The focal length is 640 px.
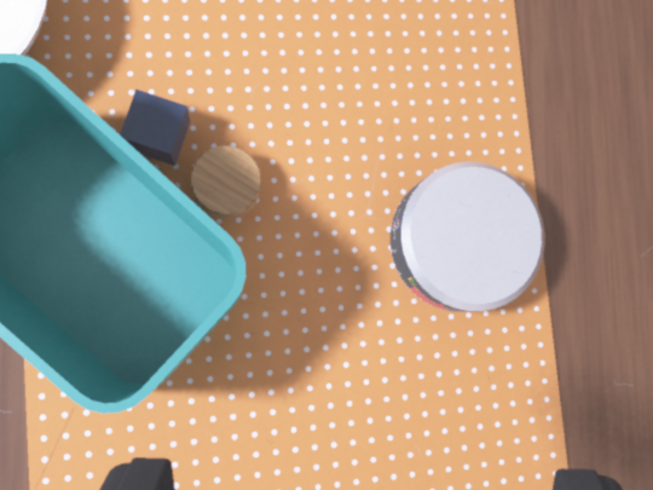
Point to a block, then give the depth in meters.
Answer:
(156, 126), 0.344 meters

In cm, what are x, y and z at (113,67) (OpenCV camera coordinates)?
(-12.2, -10.2, 37.2)

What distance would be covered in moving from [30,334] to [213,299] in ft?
0.331

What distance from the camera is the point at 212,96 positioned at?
0.378 meters

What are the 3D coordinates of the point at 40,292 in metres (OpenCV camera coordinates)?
(-0.154, 0.026, 0.349)

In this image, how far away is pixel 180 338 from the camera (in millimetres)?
357

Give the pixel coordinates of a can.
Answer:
[467, 237]

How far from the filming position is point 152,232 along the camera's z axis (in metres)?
0.362

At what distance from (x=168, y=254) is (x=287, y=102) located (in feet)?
0.374

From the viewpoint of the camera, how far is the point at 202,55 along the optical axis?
0.380 metres

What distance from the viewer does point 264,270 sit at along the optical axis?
1.218 ft

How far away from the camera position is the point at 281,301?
0.370m

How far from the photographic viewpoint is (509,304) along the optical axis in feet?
1.281

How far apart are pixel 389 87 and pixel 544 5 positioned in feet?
0.403

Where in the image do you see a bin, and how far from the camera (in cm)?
(79, 240), 35.5 cm

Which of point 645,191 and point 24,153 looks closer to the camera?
point 24,153

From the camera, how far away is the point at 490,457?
378 millimetres

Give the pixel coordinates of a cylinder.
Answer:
(226, 182)

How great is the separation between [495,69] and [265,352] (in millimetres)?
228
